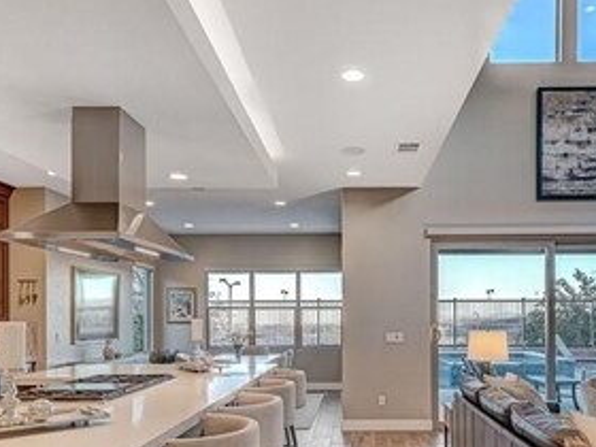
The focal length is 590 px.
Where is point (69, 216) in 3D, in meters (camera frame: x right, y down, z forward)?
(-1.30, -0.01, 3.59)

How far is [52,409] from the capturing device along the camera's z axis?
8.36ft

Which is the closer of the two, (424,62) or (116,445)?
(116,445)

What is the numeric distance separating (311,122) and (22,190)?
389cm

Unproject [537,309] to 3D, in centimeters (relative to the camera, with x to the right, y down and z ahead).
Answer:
(285, 103, 669)

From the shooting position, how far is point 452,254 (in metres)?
6.86

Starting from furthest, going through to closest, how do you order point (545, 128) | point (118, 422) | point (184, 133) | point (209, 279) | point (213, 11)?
point (209, 279) → point (545, 128) → point (184, 133) → point (213, 11) → point (118, 422)

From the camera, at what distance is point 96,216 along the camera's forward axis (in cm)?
358

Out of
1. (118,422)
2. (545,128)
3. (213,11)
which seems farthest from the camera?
(545,128)

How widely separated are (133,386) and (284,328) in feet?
24.3

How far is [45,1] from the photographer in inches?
97.6

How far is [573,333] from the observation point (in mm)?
6587

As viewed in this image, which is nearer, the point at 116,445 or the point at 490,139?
the point at 116,445

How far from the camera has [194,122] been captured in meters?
3.92

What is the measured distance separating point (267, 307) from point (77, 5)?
867 cm

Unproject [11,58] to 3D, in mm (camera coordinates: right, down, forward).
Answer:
(-1325, -743, 3064)

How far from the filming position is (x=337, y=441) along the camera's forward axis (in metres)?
5.94

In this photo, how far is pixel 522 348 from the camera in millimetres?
6699

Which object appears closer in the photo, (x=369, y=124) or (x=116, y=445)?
(x=116, y=445)

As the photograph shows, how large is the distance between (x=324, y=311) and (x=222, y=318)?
189 cm

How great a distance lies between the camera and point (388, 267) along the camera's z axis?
22.2 ft

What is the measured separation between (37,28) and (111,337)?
5902mm

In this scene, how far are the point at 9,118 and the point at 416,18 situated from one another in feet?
8.53
